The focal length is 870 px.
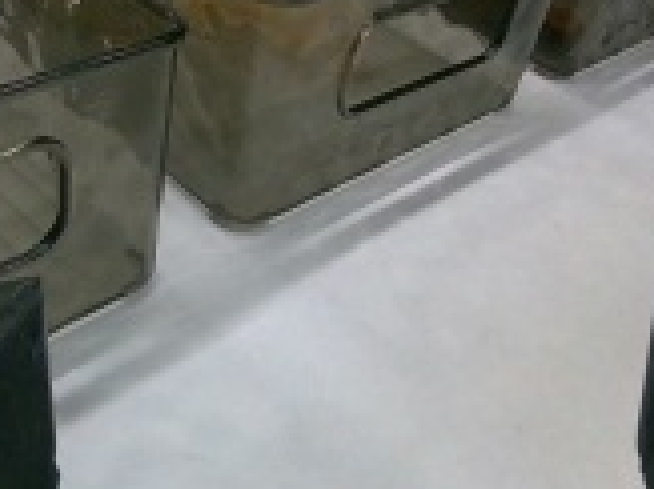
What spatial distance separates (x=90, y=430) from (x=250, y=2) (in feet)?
0.359

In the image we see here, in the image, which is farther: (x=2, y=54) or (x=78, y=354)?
(x=2, y=54)

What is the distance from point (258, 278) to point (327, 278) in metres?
0.020

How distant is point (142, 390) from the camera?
210mm

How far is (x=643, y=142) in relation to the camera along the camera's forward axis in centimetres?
35.2

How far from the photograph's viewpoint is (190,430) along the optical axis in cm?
20.5

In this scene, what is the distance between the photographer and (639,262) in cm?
29.1

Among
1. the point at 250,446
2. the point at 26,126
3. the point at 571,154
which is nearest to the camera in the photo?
the point at 26,126

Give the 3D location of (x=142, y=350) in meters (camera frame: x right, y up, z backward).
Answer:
(-0.047, -0.027, -0.220)

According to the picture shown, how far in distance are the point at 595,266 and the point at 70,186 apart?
0.173m

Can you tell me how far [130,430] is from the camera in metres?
0.201

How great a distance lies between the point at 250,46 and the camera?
0.722ft

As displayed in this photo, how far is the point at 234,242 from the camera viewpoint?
25.8 cm

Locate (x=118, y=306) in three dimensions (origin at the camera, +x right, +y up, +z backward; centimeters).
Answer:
(-5.6, -1.7, -23.0)

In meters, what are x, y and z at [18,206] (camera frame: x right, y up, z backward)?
(-0.087, 0.011, -0.241)

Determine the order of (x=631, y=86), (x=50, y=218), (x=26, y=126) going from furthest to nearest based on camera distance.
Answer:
(x=631, y=86) → (x=50, y=218) → (x=26, y=126)

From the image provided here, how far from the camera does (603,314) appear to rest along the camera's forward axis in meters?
0.267

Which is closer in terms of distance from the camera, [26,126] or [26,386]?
[26,386]

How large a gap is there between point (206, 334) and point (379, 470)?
2.27 inches

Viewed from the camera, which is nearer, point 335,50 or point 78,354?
point 78,354

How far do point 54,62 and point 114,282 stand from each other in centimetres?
6.3

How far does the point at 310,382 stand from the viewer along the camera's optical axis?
224 mm

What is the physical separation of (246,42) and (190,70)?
2.7 cm
